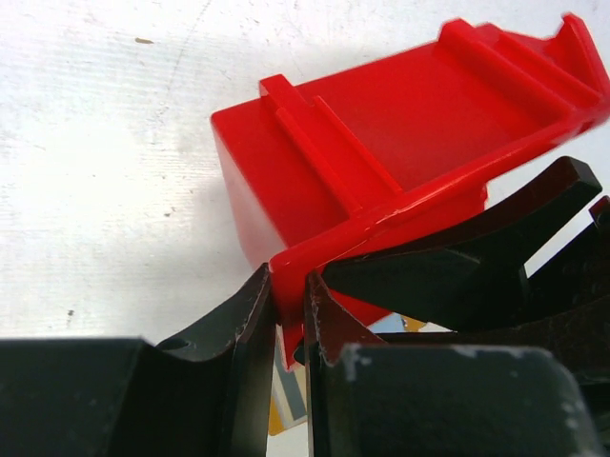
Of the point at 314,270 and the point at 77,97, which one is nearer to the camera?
the point at 314,270

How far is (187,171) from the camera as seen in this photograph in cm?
29.1

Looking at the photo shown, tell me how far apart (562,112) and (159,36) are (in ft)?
0.896

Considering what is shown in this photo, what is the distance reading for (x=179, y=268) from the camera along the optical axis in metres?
0.291

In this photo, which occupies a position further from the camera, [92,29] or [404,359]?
[92,29]

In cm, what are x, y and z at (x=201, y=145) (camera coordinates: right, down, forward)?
(-8.0, -6.9, 29.4)

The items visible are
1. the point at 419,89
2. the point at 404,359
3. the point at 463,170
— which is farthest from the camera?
the point at 419,89

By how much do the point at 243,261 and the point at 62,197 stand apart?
0.139 m

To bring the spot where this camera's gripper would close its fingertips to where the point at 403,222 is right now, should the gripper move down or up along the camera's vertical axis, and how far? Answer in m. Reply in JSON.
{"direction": "up", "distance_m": 0.021}

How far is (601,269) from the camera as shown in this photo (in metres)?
0.127

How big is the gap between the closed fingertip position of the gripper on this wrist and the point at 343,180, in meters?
0.044

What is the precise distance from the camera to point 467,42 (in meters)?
0.161

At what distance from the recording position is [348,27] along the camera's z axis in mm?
330

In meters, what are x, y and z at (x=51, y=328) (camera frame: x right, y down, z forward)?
(-0.180, 0.069, 0.265)

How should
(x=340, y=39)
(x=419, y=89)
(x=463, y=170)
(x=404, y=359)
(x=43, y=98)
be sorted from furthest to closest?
(x=340, y=39), (x=43, y=98), (x=419, y=89), (x=463, y=170), (x=404, y=359)

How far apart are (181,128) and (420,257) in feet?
0.713

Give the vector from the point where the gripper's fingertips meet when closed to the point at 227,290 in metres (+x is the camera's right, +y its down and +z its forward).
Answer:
(-0.056, 0.030, 0.152)

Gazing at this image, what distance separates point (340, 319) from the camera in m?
0.091

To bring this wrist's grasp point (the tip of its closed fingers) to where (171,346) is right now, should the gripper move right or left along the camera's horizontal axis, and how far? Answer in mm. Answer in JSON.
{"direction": "left", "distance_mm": 20}

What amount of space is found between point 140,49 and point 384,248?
0.248 m

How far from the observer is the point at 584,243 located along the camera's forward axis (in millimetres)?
144

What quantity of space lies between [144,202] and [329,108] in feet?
0.619

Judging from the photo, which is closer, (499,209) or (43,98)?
(499,209)

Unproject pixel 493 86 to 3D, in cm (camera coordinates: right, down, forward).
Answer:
(8.1, -6.3, 15.8)

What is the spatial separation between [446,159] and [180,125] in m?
0.217

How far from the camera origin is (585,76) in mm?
153

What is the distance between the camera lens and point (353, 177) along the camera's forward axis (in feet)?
0.438
